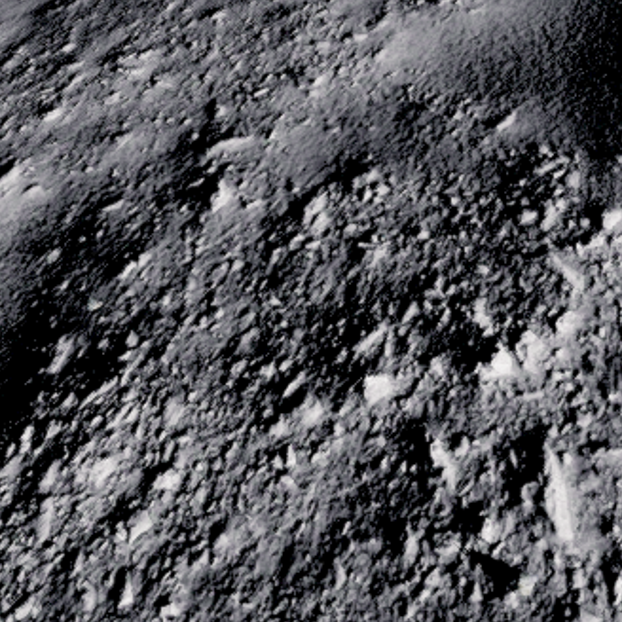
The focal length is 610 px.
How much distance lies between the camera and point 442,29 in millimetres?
2296

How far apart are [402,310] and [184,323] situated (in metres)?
0.63

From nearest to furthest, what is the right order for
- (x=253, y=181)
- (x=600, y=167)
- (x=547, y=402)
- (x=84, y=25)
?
(x=547, y=402), (x=600, y=167), (x=253, y=181), (x=84, y=25)

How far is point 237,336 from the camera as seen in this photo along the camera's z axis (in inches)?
68.2

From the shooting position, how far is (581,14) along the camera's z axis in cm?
217

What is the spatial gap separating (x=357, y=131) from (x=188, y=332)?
92 centimetres

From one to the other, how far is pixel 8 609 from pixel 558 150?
190 cm

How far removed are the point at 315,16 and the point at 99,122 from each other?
1054 millimetres

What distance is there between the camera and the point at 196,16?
8.95ft

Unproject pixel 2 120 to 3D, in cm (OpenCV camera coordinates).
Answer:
(-139, -86, 256)

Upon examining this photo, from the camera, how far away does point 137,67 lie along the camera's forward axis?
8.47 feet

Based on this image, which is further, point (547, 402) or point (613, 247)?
point (613, 247)

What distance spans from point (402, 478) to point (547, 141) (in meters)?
1.14

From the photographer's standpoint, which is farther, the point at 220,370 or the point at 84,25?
the point at 84,25

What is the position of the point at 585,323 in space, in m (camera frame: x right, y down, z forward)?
(0.67, 0.02, 1.56)

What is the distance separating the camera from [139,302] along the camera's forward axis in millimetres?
1863

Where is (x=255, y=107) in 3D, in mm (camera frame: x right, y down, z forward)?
(-220, -805, 2266)

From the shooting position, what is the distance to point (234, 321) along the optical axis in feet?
5.78

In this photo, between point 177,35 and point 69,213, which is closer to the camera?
point 69,213

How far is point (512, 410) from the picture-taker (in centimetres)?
149

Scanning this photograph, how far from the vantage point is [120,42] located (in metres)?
2.73

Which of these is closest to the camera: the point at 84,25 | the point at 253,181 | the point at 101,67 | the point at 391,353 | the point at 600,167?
the point at 391,353

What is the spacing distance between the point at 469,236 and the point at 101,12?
7.78ft
